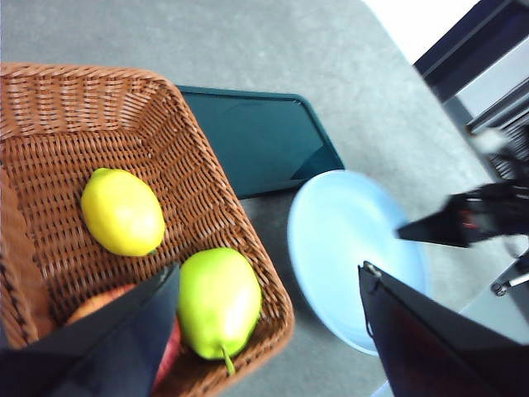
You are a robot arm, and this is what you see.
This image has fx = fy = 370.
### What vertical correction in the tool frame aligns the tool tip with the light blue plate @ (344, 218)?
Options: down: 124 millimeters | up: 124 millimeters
down: 124 millimeters

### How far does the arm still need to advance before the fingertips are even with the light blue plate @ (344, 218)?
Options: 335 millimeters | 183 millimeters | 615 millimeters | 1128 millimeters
335 millimeters

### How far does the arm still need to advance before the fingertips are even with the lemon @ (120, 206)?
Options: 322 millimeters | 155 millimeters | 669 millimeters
155 millimeters

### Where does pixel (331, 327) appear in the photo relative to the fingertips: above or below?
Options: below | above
below

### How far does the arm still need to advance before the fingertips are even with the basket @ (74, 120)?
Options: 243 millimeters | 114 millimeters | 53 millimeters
243 millimeters

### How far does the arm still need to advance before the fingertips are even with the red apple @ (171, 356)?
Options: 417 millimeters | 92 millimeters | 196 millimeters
92 millimeters

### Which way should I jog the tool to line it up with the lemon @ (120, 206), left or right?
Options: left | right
left

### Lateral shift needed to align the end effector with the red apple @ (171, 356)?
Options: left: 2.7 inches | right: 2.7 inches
left: 2.7 inches

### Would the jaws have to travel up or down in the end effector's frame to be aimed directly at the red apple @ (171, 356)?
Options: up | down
down

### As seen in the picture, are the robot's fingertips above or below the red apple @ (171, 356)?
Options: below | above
above

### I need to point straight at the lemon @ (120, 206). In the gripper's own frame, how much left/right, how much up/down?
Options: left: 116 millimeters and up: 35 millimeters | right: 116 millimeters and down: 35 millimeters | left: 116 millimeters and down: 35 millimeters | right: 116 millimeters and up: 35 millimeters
left: 116 millimeters and down: 35 millimeters

